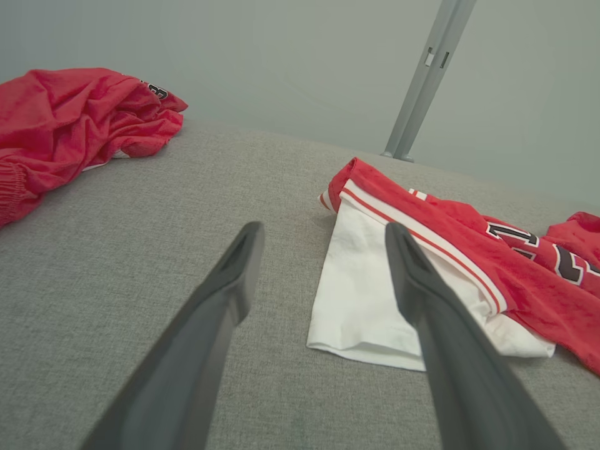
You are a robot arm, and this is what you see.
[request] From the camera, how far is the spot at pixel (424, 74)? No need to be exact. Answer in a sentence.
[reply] It's 26 inches away.
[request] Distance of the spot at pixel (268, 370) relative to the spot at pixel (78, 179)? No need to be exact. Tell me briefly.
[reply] Best guess: 9 inches.
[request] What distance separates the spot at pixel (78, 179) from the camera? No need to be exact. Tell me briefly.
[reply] About 10 inches from the camera.
